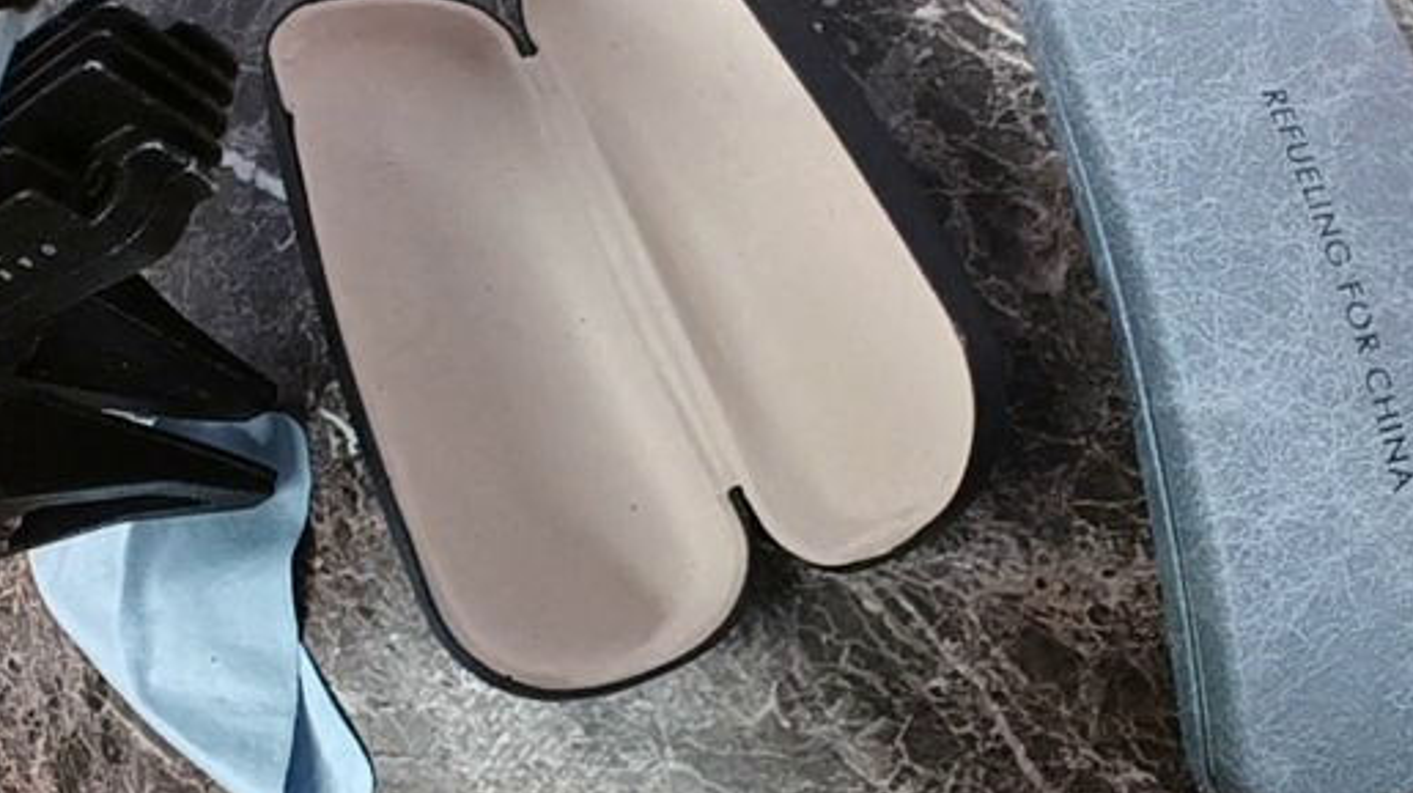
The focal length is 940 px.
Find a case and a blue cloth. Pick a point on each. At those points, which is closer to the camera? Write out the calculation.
Case: pixel (651, 305), depth ≈ 17.7 cm
Blue cloth: pixel (174, 605), depth ≈ 20.7 cm
Depths: 17.7 < 20.7
Answer: case
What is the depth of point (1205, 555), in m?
0.12
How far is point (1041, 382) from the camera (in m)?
0.16
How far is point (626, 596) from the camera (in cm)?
15.7
